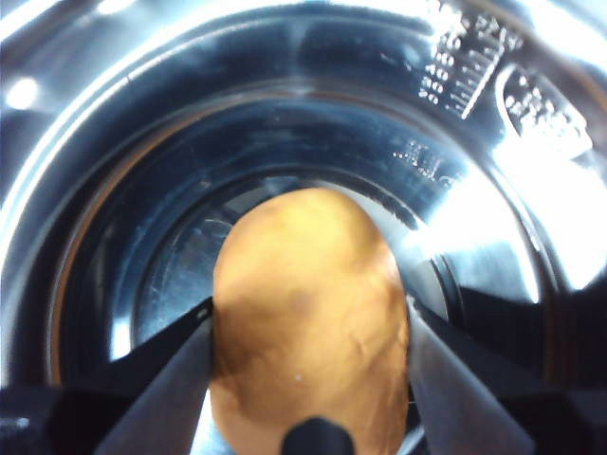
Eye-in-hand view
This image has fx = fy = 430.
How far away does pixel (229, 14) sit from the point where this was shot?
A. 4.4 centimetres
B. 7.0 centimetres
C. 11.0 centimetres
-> C
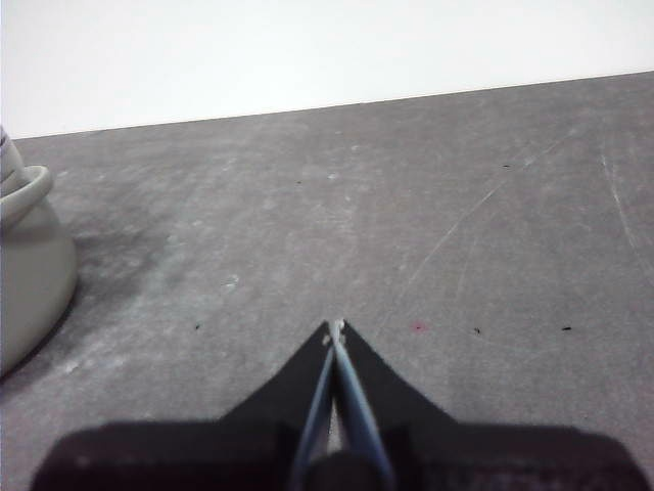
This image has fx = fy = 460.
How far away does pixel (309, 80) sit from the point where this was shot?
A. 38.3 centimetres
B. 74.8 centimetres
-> B
